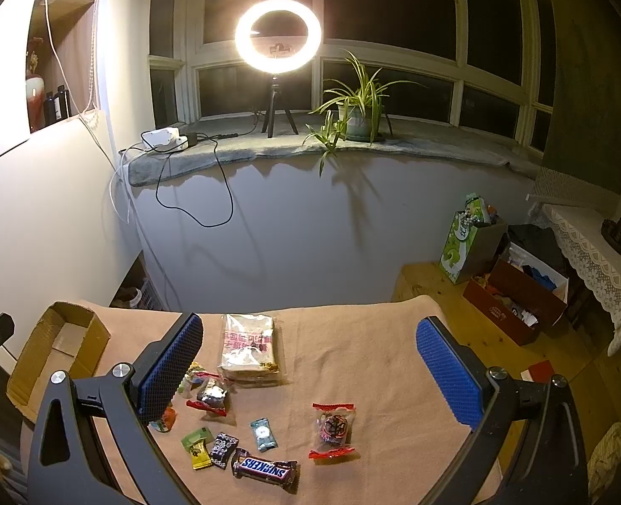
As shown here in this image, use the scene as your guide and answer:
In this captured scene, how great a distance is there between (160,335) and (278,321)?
22.1 cm

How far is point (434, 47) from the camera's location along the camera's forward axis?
1.019 m

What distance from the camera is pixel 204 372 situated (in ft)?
1.119

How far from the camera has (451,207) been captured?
0.802 metres

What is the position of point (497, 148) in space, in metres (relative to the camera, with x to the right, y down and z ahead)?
(0.916, -0.498, 0.938)

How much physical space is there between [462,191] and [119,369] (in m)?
0.951

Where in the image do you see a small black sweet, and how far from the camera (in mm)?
(223, 449), 245 mm

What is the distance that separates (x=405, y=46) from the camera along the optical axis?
3.371ft

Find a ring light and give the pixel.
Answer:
(278,35)

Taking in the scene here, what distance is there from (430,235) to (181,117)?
1.351m

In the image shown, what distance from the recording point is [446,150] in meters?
0.712

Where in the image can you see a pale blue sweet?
(263, 433)

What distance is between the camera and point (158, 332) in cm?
39.7

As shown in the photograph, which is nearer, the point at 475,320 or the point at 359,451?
the point at 359,451

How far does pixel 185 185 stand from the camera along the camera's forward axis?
68.2 cm

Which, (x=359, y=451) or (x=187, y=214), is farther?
(x=187, y=214)

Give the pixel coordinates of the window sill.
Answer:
(432,145)

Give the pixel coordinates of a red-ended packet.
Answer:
(334,430)

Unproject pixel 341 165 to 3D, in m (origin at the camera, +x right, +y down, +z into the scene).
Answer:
(0.088, -0.243, 0.696)

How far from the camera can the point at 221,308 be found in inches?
39.27

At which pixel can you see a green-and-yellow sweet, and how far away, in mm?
(198,447), 241 mm

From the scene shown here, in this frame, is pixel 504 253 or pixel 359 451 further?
pixel 504 253

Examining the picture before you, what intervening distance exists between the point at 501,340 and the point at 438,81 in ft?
4.678
